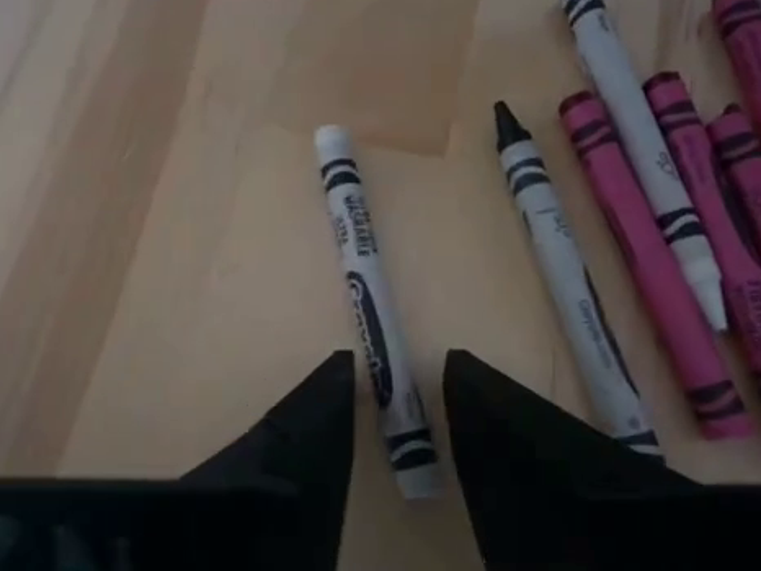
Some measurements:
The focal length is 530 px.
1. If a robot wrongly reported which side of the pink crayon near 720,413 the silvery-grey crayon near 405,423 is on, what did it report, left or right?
right
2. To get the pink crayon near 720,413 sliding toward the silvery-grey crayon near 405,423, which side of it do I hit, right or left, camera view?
right
